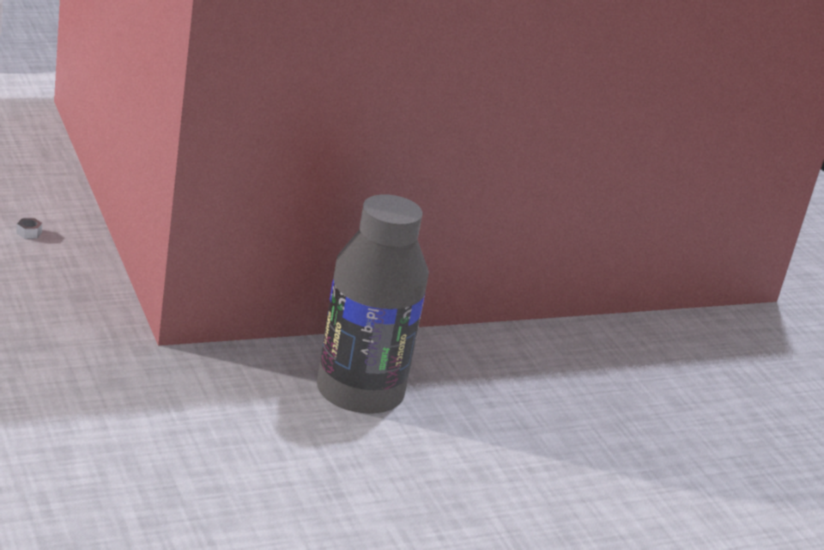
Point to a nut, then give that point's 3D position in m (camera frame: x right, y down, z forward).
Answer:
(29,228), at (-0.222, -0.027, 0.934)

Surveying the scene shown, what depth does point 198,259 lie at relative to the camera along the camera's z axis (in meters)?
0.84

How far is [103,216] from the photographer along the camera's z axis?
3.188ft

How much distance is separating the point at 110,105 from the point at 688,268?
359mm

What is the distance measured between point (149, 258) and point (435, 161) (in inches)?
6.42

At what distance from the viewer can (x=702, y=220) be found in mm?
960

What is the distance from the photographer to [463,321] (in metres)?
0.93

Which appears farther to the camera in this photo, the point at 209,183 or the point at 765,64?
the point at 765,64

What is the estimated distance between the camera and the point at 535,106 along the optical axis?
87.1 centimetres

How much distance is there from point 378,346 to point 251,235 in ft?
0.30

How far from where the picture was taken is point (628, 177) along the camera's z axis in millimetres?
921

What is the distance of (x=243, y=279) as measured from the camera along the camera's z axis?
0.86 metres

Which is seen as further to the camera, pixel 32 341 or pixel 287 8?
pixel 32 341

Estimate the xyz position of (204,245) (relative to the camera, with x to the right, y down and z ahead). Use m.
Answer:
(-0.108, -0.015, 0.841)

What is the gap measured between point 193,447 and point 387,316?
0.381ft

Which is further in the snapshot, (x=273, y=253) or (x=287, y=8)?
(x=273, y=253)

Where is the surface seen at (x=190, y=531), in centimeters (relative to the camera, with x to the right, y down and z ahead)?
(-10.2, 11.8, 73.9)

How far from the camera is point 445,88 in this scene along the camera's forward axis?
0.84m
